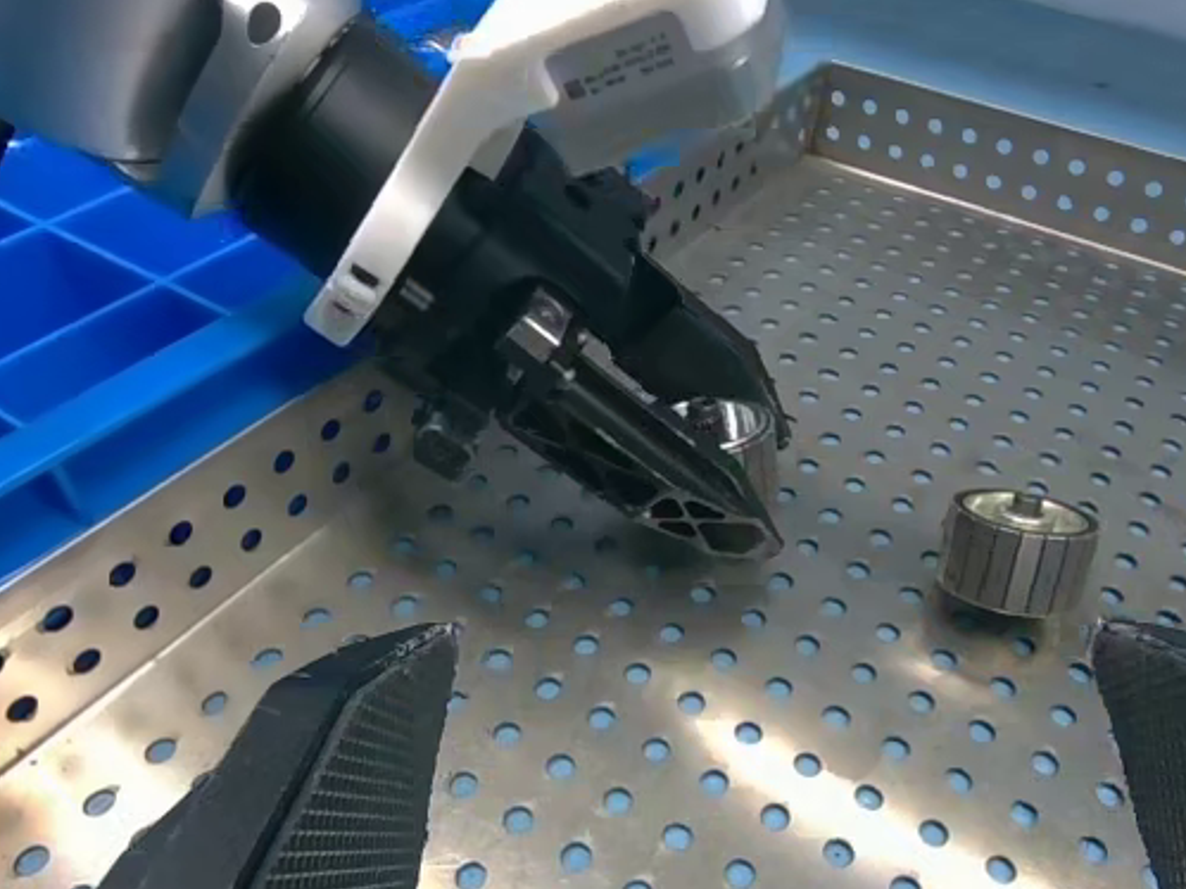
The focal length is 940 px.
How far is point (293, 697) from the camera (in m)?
0.078
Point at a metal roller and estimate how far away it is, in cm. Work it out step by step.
Pixel: (1020, 547)
Opposite edges: (943, 535), (1086, 571)
Size in pixels = √((1086 - 943)² + (571 - 535)²) = 147 px
True size ≈ 3.6 cm
Distance from the camera = focal length · true size / size in pixels = 940 · 3.6 / 147 = 23.0 cm
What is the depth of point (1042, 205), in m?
0.396
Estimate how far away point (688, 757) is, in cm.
21.2
